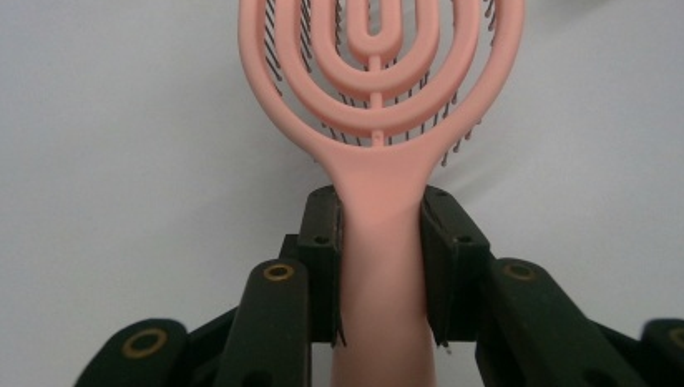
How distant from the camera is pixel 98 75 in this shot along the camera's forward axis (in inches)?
6.58

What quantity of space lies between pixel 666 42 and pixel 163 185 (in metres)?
0.238

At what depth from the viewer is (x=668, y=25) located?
174 mm

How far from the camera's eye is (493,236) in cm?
13.9

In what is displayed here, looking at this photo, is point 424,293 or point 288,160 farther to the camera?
point 288,160

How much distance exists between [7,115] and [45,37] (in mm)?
45

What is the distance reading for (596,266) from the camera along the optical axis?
13.5 cm

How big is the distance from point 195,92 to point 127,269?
8.2 centimetres

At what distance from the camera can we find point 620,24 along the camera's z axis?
0.175 meters

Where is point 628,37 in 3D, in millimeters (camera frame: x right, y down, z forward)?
(137, -75, 172)

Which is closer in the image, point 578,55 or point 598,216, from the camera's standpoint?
point 598,216

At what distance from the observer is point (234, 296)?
0.434ft

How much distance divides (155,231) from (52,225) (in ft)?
0.140

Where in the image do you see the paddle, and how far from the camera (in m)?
[377,62], 0.083 m

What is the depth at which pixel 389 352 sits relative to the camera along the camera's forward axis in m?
0.076

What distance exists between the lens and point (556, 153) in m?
0.151

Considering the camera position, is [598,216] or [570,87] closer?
[598,216]

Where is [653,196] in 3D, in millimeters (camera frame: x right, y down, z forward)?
(125, 1, 144)
